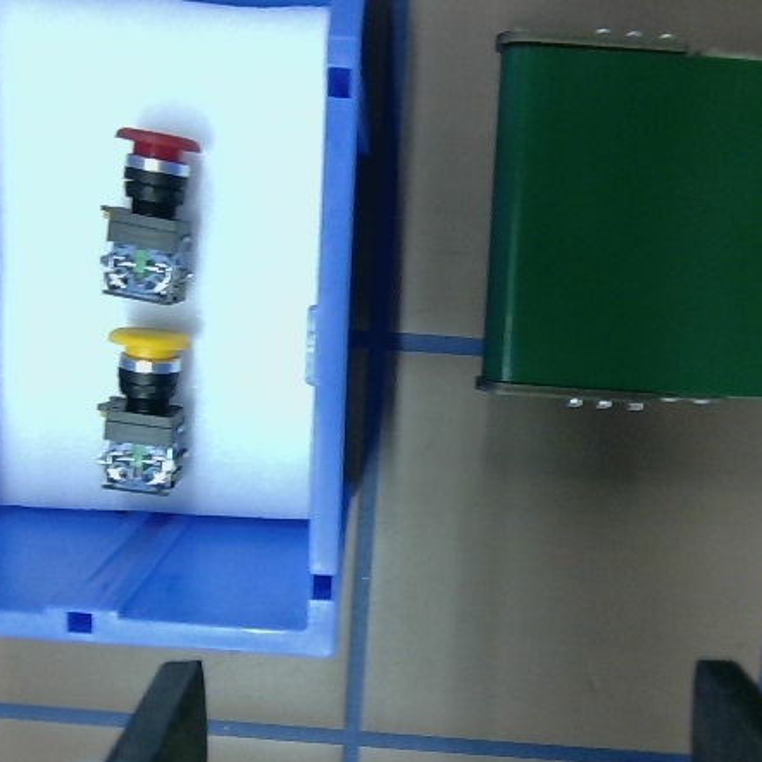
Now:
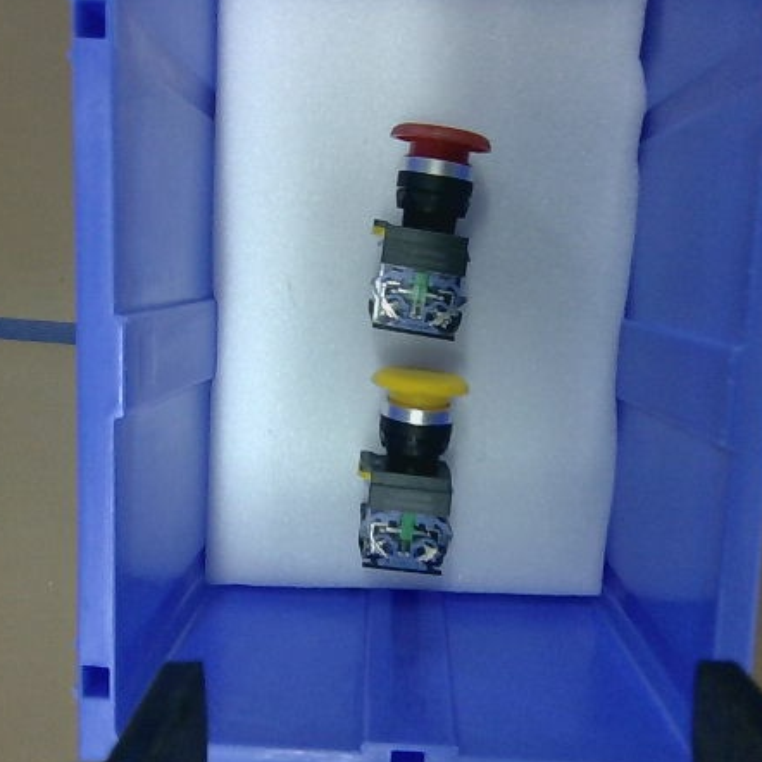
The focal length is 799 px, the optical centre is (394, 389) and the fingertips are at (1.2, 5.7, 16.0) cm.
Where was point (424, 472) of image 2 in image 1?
[153, 412]
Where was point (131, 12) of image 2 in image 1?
out of view
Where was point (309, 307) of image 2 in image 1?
[69, 277]
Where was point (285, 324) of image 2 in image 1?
[48, 290]
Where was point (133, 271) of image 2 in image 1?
out of view
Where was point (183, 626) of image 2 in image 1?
out of view
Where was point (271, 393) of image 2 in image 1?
[39, 347]
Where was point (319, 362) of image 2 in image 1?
[81, 322]
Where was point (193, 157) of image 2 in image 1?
out of view
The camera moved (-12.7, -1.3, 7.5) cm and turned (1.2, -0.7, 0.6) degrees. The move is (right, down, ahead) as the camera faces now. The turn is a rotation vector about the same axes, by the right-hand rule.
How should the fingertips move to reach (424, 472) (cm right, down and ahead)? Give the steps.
In image 1: (153, 412)
Lens distortion: small
With the camera's turn undone = (153, 412) rotated by (-1.2, 0.7, -0.6) degrees = (164, 431)
Disparity in x = 164 - 424 = -260 px
Pixels from centre = 164 - 394 = -230 px
Depth = (focal length · move right - pixels from centre · move ahead) / disparity = (799 · (-12.7) - (-230) · 7.5) / (-260) = (-10147.3 - (-1725)) / (-260) = -8422.3 / (-260) = 32.4 cm
Right of the camera = (x - centre x) · depth / focal length = (424 - 394) · 32.4 / 799 = 1.2 cm
Down from the camera = (y - centre y) · depth / focal length = (472 - 389) · 32.4 / 799 = 3.4 cm
From the fingertips = (right, down, depth) - fingertips = (1.2, 3.4, 32.4) - (1.2, 5.7, 16.0) = (0.0, -2.3, 16.4) cm
Between the fingers? no
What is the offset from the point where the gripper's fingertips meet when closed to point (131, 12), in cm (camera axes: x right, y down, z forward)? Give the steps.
In image 1: out of view, so can't triangulate
Depth ≈ 23.8 cm
Right of the camera = (x - centre x) · depth / focal length = (131 - 394) · 23.8 / 799 = -7.8 cm
Down from the camera = (y - centre y) · depth / focal length = (12 - 389) · 23.8 / 799 = -11.2 cm
From the fingertips = (right, down, depth) - fingertips = (-7.8, -11.2, 23.8) - (1.2, 5.7, 16.0) = (-9.0, -16.9, 7.8) cm
Between the fingers? no
